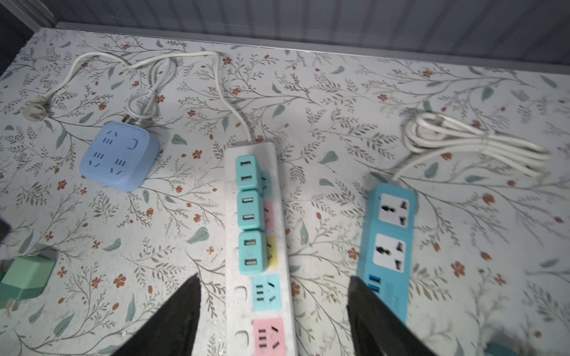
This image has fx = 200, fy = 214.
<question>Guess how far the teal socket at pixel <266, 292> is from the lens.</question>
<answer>0.236 meters</answer>
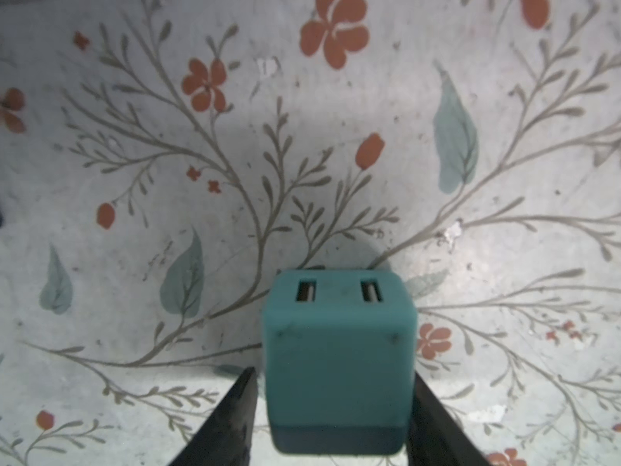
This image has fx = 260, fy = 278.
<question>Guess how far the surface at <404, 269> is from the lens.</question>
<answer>0.084 meters</answer>
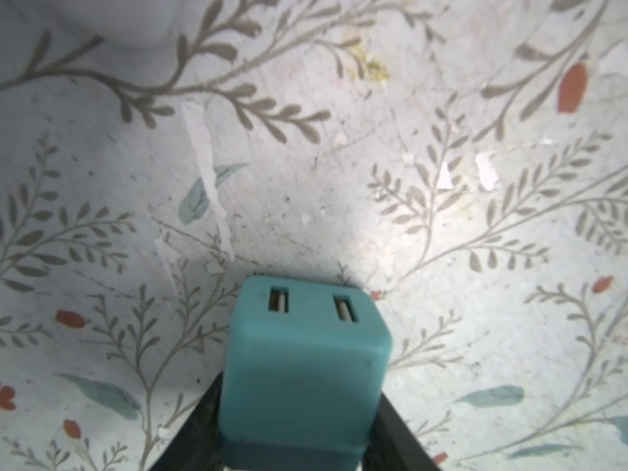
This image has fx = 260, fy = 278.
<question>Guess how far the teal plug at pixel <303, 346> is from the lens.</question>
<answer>0.063 meters</answer>
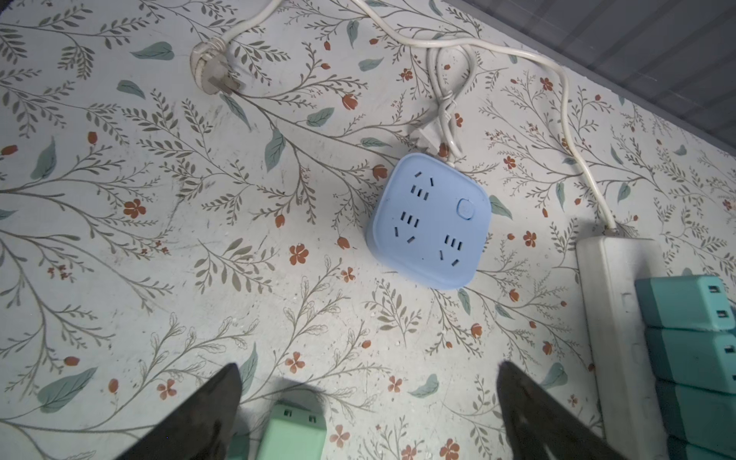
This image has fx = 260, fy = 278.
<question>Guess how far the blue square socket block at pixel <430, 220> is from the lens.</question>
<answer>0.219 meters</answer>
